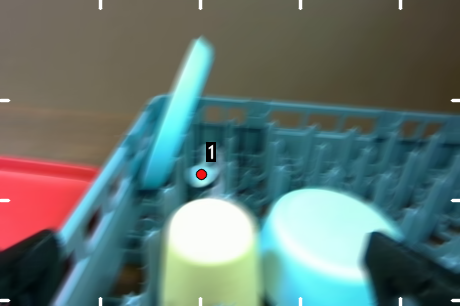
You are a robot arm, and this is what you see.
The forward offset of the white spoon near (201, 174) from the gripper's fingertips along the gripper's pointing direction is 23.7 cm.
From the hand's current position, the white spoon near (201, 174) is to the left.
